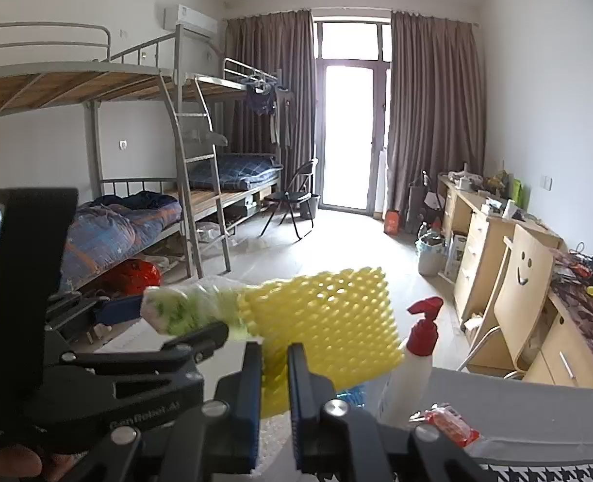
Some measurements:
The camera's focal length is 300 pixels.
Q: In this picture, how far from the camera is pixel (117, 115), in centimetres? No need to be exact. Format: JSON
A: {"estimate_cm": 220}
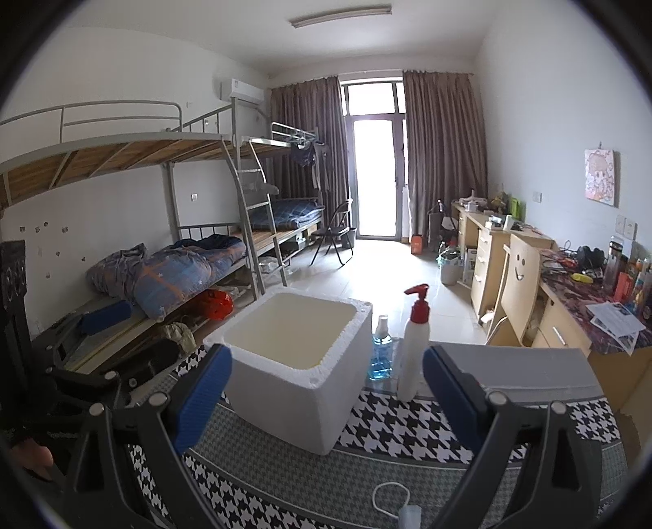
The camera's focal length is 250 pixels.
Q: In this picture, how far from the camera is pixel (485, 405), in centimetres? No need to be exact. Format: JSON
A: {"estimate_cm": 6}
